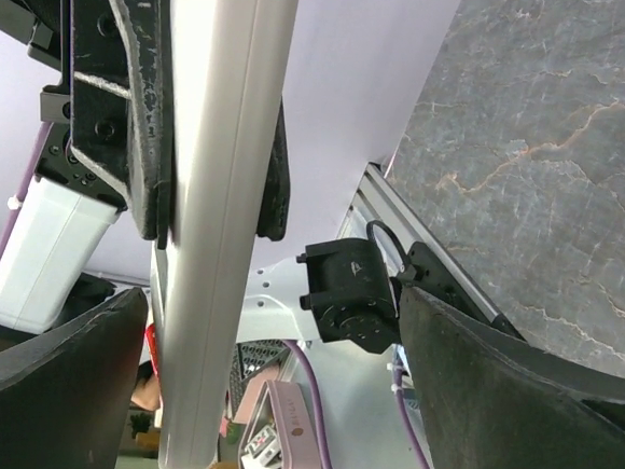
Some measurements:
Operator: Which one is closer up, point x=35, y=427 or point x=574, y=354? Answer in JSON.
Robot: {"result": "point x=35, y=427"}
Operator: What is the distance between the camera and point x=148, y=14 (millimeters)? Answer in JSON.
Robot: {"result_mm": 99}
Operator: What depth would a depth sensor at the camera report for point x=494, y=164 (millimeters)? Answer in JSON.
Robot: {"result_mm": 454}
